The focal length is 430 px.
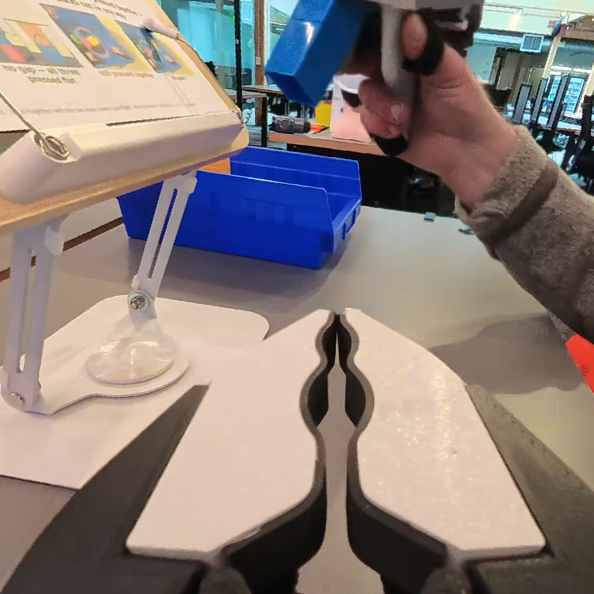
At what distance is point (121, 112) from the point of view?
267 mm

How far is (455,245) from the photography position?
2.230 ft

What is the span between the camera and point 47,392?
30.9 centimetres

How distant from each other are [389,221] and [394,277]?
257 millimetres

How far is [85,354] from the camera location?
1.166ft

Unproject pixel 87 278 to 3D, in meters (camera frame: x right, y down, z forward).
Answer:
(-0.222, -0.016, 0.496)

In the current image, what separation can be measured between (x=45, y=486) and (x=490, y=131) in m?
0.42

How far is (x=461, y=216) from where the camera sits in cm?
42.2

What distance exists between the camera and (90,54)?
276mm

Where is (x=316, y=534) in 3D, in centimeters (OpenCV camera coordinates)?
(0.4, 4.2, 7.0)

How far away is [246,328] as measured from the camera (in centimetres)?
40.7

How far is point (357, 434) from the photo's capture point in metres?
0.08

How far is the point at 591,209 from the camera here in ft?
1.25

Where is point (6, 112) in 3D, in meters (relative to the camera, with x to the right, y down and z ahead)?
(-0.117, -0.074, 0.201)
